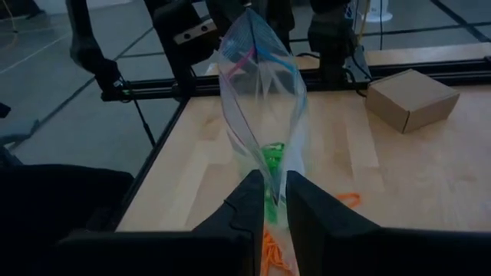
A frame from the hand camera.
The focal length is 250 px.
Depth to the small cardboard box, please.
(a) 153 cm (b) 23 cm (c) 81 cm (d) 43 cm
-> d
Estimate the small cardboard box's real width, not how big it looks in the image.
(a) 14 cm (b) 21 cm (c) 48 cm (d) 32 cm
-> a
